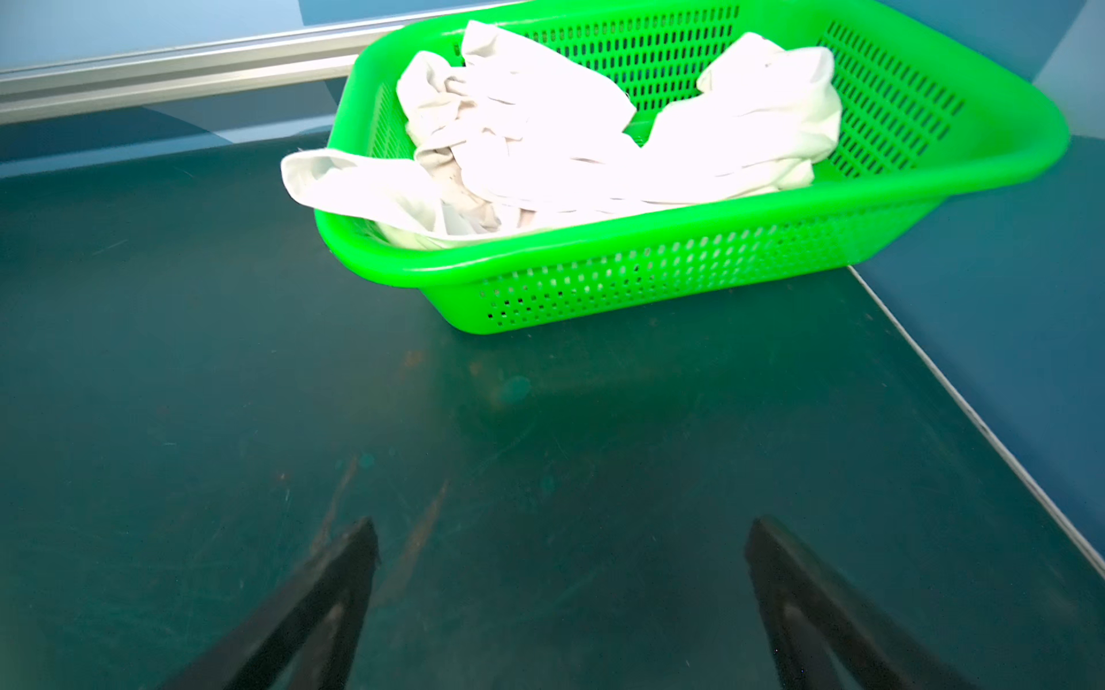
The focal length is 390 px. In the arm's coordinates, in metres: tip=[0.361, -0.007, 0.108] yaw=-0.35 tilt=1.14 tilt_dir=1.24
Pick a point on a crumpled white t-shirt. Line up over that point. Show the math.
Crumpled white t-shirt: at (597, 149)
Spot straight below the gripper: (558, 595)
Gap right in the image ≈ 0.035 m
Gap up in the image ≈ 0.269 m
Image right, in the arm's axes = (cos(yaw), sin(yaw)) = (cos(-0.35), sin(-0.35)) = (0.939, -0.343)
Image up, in the arm's axes = (-sin(yaw), cos(yaw)) = (0.343, 0.939)
Move = gap right * image right + gap up * image up = 0.035 * (0.939, -0.343) + 0.269 * (0.343, 0.939) = (0.125, 0.241) m
Target = tip + move = (0.361, -0.007) + (0.125, 0.241) = (0.486, 0.234) m
Length of the move = sqrt(0.125^2 + 0.241^2) = 0.271 m
Lined up before the move (within 0.02 m)? 0.271 >= 0.02, so no
